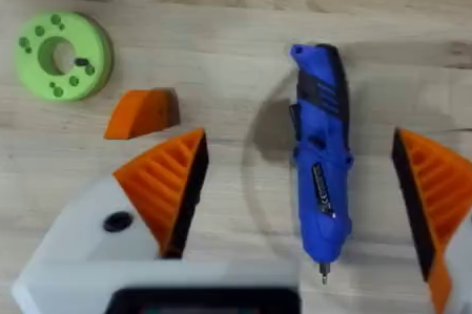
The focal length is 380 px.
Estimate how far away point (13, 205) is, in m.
0.403
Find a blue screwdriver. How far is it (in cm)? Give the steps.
Pixel: (320, 112)
Opposite edges: (315, 45), (330, 265)
Apparent span = sqrt((330 - 315)^2 + (265 - 45)^2) = 221 px
Physical span: about 20.1 cm
Depth = focal length * physical span / apparent span = 380 * 20.1 / 221 = 34.6 cm
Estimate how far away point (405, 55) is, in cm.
37.2
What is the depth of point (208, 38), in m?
0.380
